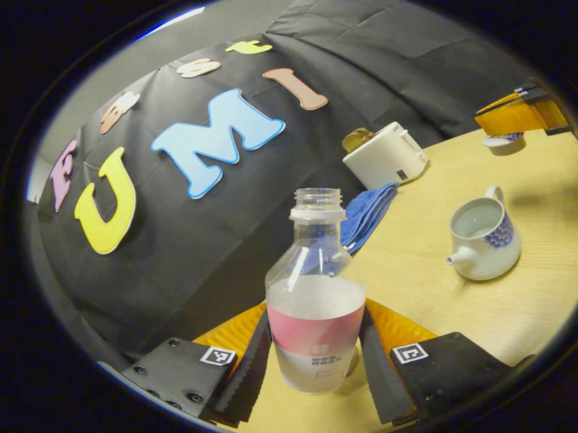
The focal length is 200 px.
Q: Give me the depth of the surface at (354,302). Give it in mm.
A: about 89 mm
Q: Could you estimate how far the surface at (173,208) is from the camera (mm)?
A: about 496 mm
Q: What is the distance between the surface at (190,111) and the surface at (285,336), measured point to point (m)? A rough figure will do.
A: about 0.75 m
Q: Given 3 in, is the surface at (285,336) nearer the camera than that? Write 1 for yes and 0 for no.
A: 0
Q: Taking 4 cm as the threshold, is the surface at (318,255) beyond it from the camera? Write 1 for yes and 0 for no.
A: 1
